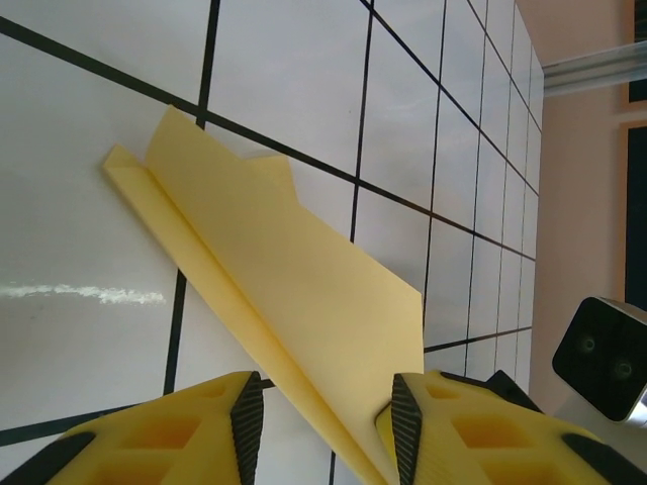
**Question:** From the fingertips, how far forward (along the gripper axis) is the yellow paper at 325,318?
**Answer:** 44mm.

**Question:** Verify: TCP axis passes within 30mm of the yellow paper at 325,318. Yes or no?
**Answer:** Yes.

